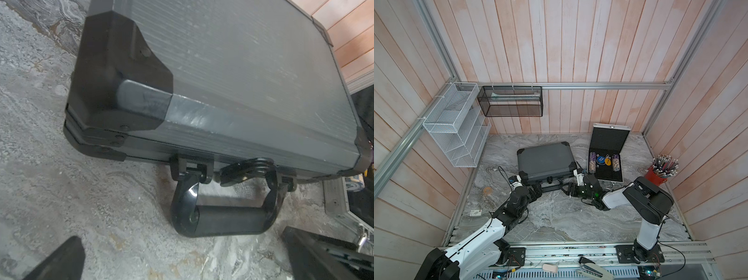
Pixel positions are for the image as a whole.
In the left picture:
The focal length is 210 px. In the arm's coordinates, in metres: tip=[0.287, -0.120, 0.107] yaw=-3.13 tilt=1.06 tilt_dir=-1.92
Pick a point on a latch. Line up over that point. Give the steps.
Latch: pixel (247, 170)
Where the gripper would land: (124, 244)
Error right in the image ≈ 0.083 m
Error up in the image ≈ 0.052 m
Image right, in the arm's axes = (cos(yaw), sin(yaw)) = (cos(-3.13), sin(-3.13)) = (-1.000, -0.012)
Image up, in the arm's axes = (-sin(yaw), cos(yaw)) = (0.012, -1.000)
Move = error right × image right + error up × image up = 0.083 × (-1.000, -0.012) + 0.052 × (0.012, -1.000) = (-0.082, -0.053) m
New position = tip + move = (0.287, -0.120) + (-0.082, -0.053) = (0.205, -0.173) m
Length of the move = √((-0.082)² + (-0.053)²) = 0.098 m
Lined up before the move (within 0.02 m)? 0.098 ≥ 0.02, so no
